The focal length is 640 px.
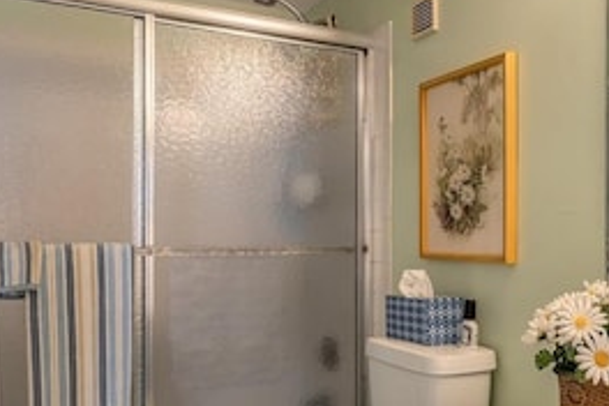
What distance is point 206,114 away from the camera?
2108mm

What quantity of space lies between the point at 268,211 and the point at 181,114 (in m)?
0.40

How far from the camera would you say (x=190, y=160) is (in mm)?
2087

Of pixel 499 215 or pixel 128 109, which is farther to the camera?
pixel 128 109

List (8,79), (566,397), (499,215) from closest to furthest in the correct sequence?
(566,397) < (499,215) < (8,79)

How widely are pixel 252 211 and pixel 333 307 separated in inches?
17.3

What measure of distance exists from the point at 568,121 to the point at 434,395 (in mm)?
772

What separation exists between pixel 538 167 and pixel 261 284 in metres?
1.02

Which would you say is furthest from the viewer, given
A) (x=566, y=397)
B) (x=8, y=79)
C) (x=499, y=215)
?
(x=8, y=79)

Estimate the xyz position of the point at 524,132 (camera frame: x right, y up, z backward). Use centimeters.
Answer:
(57, 18, -156)

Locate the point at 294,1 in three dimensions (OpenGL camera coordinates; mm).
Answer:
(-19, 854, -2821)

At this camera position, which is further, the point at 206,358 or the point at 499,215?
the point at 206,358

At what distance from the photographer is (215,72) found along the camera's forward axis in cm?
213

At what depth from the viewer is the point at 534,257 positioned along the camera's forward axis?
1.52m

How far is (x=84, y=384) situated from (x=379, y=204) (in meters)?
1.07

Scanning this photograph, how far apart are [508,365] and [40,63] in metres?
1.54

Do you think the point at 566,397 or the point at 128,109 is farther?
the point at 128,109

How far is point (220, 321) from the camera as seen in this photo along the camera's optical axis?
209cm

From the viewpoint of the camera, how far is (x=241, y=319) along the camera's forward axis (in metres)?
2.12

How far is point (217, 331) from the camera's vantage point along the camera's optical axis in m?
2.09

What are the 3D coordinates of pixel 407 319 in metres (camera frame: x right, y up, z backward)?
(0.30, -0.34, -1.79)

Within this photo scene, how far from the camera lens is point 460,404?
1594 millimetres

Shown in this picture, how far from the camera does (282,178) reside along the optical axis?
219 centimetres
